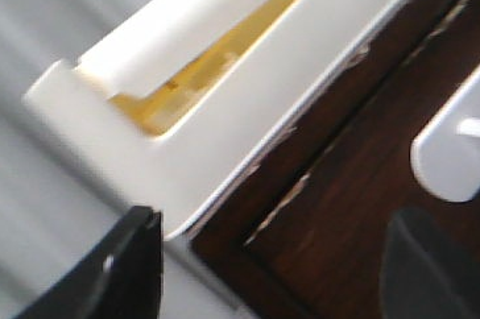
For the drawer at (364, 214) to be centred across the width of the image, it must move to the left.
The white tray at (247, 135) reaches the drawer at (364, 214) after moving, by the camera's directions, 40 mm right, 27 mm down and 1 mm forward.
